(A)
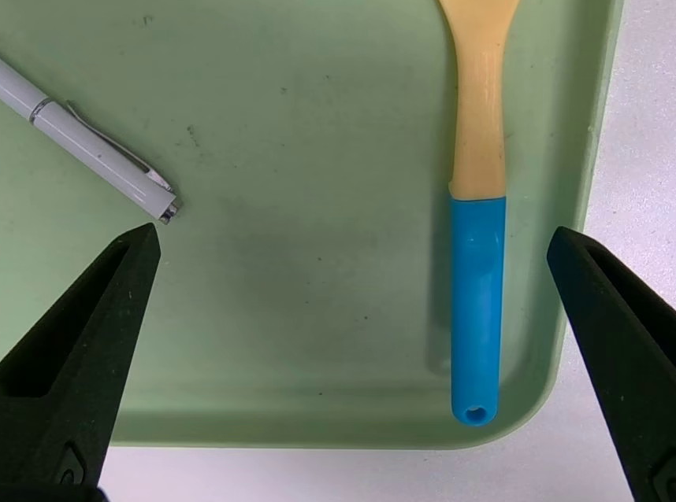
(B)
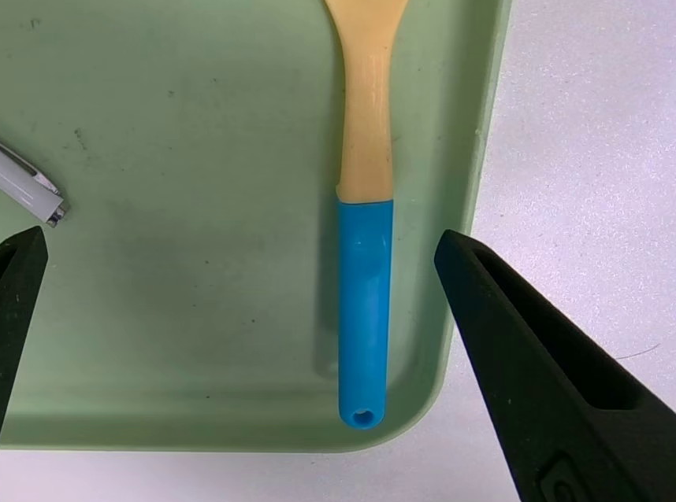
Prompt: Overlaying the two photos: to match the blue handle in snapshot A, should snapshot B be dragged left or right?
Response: right

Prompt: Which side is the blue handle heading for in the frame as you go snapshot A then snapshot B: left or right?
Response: left

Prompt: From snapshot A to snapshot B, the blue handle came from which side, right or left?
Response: right

